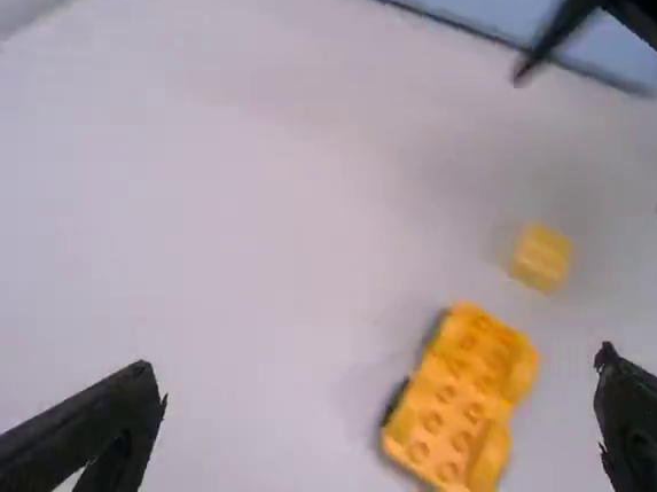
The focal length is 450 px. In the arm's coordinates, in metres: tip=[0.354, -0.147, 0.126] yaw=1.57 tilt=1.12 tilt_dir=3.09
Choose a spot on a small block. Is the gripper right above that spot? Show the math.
Small block: at (539, 257)
Spot straight below the gripper: (342, 489)
Gap right in the picture ≈ 0.125 m
Gap up in the picture ≈ 0.135 m
Picture right, in the arm's axes = (cos(yaw), sin(yaw)) = (cos(1.57), sin(1.57)) = (0.001, 1.000)
Picture up, in the arm's axes = (-sin(yaw), cos(yaw)) = (-1.000, 0.001)
Move = gap right · picture right + gap up · picture up = 0.125 · (0.001, 1.000) + 0.135 · (-1.000, 0.001) = (-0.135, 0.125) m
Target = tip + move = (0.354, -0.147) + (-0.135, 0.125) = (0.219, -0.022) m
Distance to move = √((-0.135)² + 0.125²) = 0.184 m
Lined up (within 0.02 m)? 0.184 ≥ 0.02, so no
